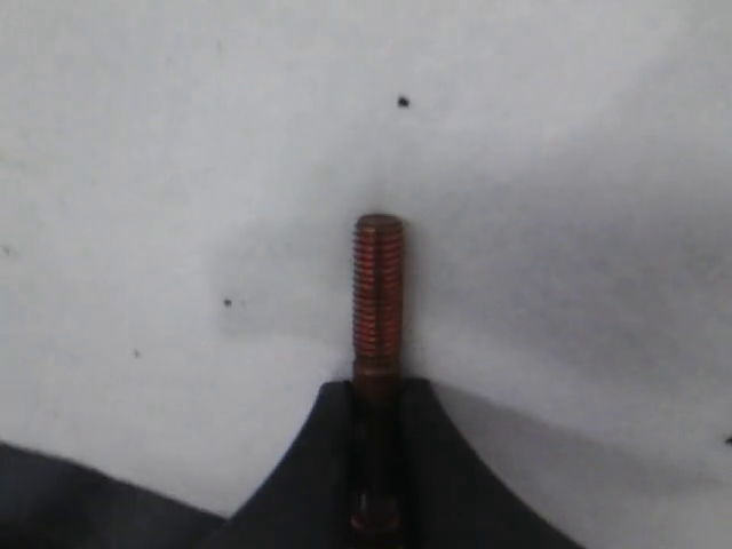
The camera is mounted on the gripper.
If you measured straight from the bolt at (379,286) to the surface at (430,319) with a ruler, what would you get? Tell me briefly.

approx 2 cm

Tell me the distance from the viewpoint to the bolt at (379,286). Answer in a sentence.

It's 10 cm away.

Looking at this photo, what's the depth of the surface at (493,257)? Tell me briefly.

Roughly 10 cm.

Of the surface at (47,326) and the surface at (446,200), which sits deeper in the scene? Answer in a sentence.

I think the surface at (47,326).

Any idea how far the surface at (47,326) is from the surface at (77,47)? Tell me briefly.

Estimated: 6 cm.

Estimate the camera's range to the surface at (586,285). Tell me briefly.

Estimated at 10 cm.

What is the true 3D distance from the surface at (446,200) to the surface at (586,285)? Tell me briefly.

Around 3 cm.

Roughly how far is the surface at (493,257) from the surface at (365,140) in the actual scene? Answer in a sentence.

It comes to 3 cm.

